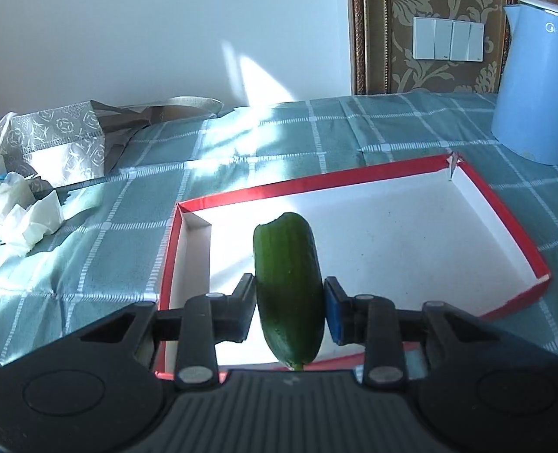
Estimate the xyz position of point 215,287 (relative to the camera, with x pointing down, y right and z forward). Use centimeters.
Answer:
(5.4, -5.6, 28.0)

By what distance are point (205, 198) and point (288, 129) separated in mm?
210

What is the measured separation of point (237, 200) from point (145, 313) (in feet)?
0.818

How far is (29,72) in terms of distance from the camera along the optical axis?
22.72 inches

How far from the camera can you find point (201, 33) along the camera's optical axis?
582mm

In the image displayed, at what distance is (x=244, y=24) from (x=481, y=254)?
60.2 cm

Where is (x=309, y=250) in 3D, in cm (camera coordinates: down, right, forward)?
(1.1, 1.4, 14.7)

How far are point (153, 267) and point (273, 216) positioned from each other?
0.134m

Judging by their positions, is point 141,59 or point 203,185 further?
point 141,59

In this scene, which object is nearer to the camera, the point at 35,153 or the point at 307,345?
the point at 307,345

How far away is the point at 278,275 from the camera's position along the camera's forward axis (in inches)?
5.44

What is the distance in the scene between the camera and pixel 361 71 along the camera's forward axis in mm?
558

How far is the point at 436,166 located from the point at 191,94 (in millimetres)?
566

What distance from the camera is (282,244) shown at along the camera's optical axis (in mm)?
145

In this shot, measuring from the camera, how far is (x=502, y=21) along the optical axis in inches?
18.55

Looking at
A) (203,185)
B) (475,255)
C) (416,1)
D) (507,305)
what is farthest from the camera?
(416,1)

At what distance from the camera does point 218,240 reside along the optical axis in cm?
32.1

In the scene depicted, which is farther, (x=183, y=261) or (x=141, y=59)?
(x=141, y=59)

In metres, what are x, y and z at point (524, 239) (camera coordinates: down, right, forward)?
(0.017, 0.219, 0.230)

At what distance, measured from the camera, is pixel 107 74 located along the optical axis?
0.619m

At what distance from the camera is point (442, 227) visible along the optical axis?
0.294 metres

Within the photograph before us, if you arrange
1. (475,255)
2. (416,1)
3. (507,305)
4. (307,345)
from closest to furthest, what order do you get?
(307,345) → (507,305) → (475,255) → (416,1)

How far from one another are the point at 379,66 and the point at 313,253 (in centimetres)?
55.3
